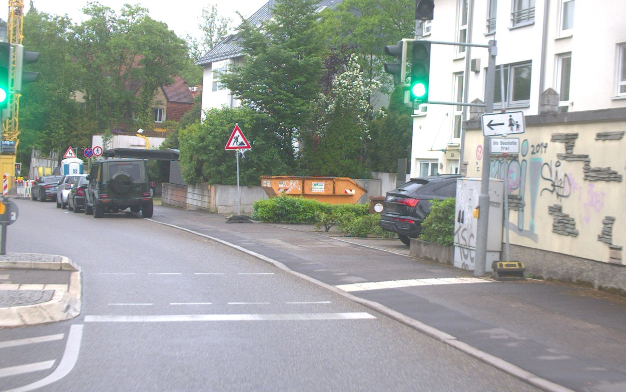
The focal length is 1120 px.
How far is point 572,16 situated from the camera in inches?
1170

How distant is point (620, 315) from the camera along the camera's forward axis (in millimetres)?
12045

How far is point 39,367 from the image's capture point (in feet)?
28.9

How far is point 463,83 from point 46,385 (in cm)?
2989

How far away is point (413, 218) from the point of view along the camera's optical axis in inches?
921

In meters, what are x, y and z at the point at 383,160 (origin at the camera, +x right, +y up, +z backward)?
(2.86, 1.23, -44.28)

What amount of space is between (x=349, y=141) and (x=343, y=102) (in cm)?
153

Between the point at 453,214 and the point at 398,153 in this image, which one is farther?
the point at 398,153

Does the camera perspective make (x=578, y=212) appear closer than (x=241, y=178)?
Yes

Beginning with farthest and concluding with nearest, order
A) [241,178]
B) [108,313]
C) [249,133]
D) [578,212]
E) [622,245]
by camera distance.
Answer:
[241,178] > [249,133] > [578,212] > [622,245] > [108,313]

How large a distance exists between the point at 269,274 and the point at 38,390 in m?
9.90

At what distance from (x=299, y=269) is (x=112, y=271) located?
303cm

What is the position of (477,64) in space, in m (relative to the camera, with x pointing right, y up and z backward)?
(5.26, 4.00, -35.36)

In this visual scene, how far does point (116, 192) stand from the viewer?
37.2 meters

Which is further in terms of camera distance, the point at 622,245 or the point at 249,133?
the point at 249,133

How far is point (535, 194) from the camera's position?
16107 millimetres

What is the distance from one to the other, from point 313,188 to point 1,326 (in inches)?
1105

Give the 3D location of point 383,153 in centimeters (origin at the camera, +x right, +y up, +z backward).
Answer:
(288, 152, -4421)

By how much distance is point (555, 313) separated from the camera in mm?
12297

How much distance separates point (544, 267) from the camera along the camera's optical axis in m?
15.8

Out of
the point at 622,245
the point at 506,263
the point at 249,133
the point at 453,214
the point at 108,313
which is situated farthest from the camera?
the point at 249,133

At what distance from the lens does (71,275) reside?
1647cm

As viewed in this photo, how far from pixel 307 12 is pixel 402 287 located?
29.2 meters
